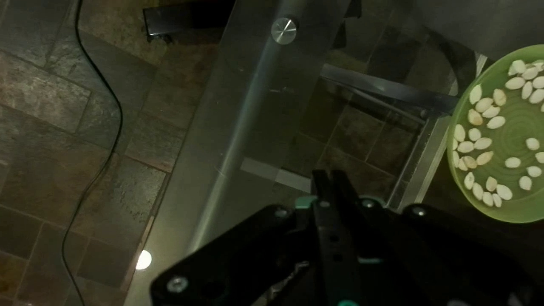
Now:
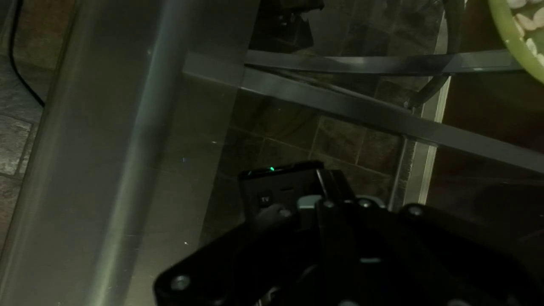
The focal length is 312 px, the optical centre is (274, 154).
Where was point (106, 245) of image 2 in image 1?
hidden
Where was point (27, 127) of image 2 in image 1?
[87, 94]
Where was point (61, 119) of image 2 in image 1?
[171, 197]
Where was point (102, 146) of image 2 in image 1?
[190, 211]
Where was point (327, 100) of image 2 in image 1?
hidden
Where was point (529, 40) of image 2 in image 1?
[471, 174]
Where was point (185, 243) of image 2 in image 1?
hidden
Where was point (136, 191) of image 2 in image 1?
[206, 235]
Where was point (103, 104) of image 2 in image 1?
[194, 188]
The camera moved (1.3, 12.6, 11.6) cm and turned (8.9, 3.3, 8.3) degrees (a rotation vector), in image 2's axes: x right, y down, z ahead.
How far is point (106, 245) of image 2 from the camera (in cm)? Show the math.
Match in image 1: hidden, so can't triangulate
Estimated depth ≈ 19.7 cm
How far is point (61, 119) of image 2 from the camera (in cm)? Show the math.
Match in image 1: (171, 197)
Lens distortion: small
With the camera's turn undone = (171, 197) rotated by (-8.9, -3.3, -8.3) degrees = (158, 266)
Shift in y = 266 − 119 = 147 px
Pixels from centre = 266 − 154 = 112 px
Depth = (focal length × move down − pixels from centre × move ahead) / shift = (312 × 12.6 − 112 × 11.6) / 147 = (3931.2 − 1299.2) / 147 = 2632 / 147 = 17.9 cm
